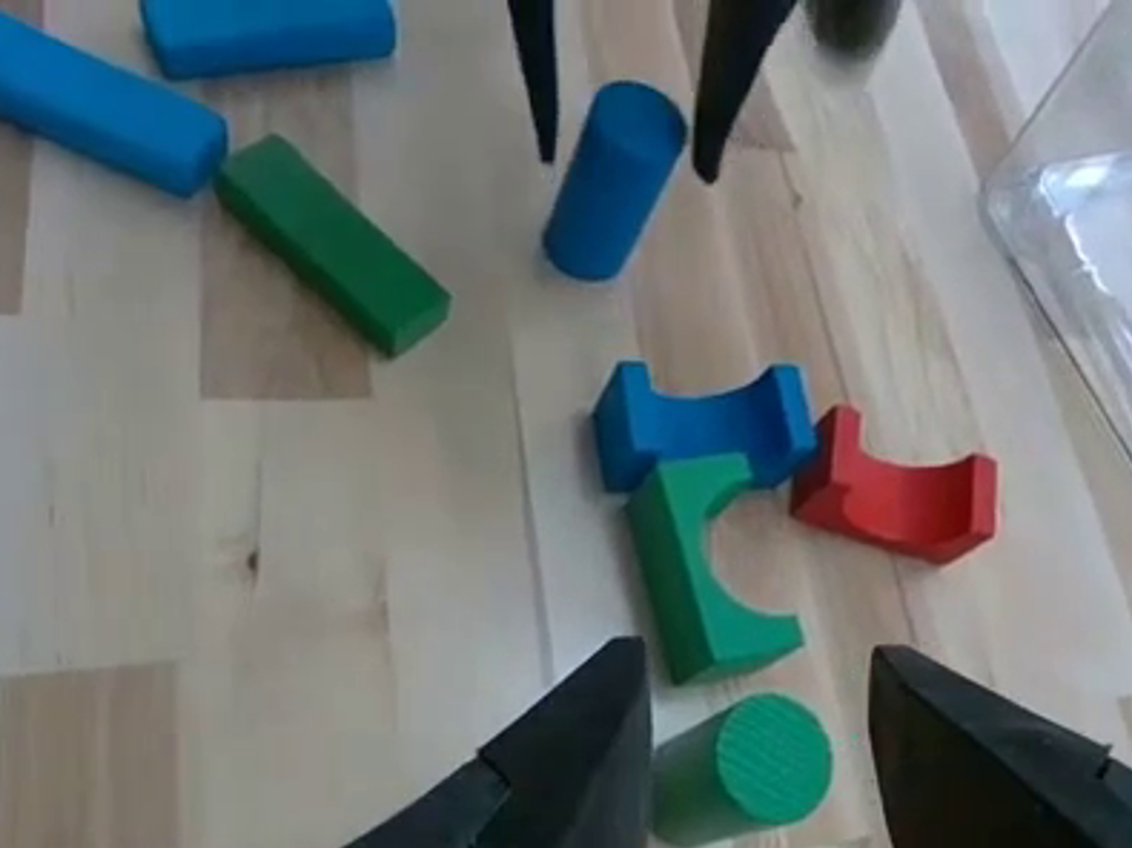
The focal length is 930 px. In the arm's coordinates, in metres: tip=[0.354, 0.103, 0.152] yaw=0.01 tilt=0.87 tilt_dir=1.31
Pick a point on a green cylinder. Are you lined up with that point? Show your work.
Green cylinder: at (743, 772)
Where the gripper would land if it went straight down: (549, 843)
Gap right in the picture ≈ 0.032 m
Gap up in the picture ≈ 0.010 m
Picture right, in the arm's axes = (cos(yaw), sin(yaw)) = (cos(0.01), sin(0.01)) = (1.000, 0.010)
Picture up, in the arm's axes = (-sin(yaw), cos(yaw)) = (-0.010, 1.000)
Move = gap right * picture right + gap up * picture up = 0.032 * (1.000, 0.010) + 0.010 * (-0.010, 1.000) = (0.032, 0.010) m
Goal = tip + move = (0.354, 0.103) + (0.032, 0.010) = (0.386, 0.113) m
Length of the move = sqrt(0.032^2 + 0.010^2) = 0.034 m
Lined up (within 0.02 m)? 0.034 >= 0.02, so no
